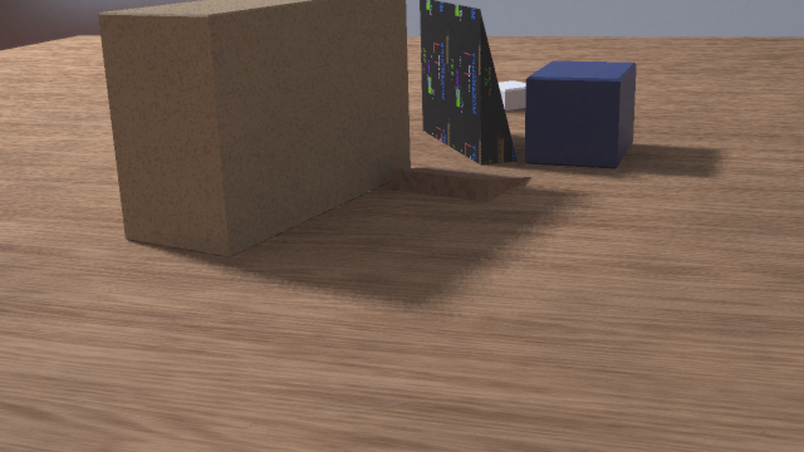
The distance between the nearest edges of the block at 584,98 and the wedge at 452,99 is 0.2 inches.
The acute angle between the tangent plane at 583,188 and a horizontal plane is 0°.
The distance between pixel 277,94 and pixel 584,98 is 7.3 inches.
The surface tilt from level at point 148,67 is 90°.
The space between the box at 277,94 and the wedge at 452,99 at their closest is 1.6 inches.
